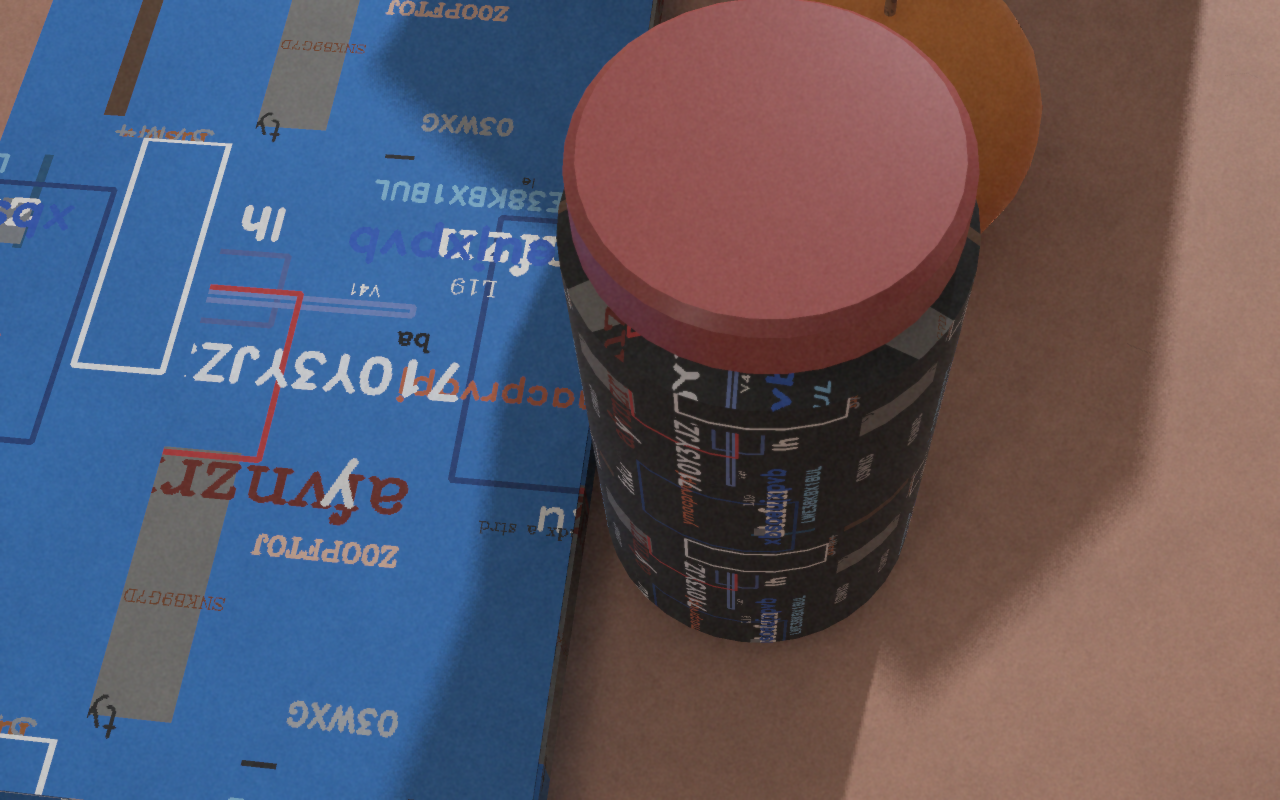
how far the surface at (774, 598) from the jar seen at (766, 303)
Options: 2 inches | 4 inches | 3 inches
4 inches
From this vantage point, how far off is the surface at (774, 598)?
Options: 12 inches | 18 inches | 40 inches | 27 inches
12 inches
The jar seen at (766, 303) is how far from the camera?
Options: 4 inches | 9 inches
9 inches
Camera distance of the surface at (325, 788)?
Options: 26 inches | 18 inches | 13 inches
13 inches
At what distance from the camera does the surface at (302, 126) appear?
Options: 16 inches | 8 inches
16 inches
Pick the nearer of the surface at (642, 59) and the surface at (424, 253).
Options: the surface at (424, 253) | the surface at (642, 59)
the surface at (642, 59)
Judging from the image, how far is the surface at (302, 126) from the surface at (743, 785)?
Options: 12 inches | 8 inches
8 inches
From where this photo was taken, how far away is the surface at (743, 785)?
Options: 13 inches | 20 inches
13 inches
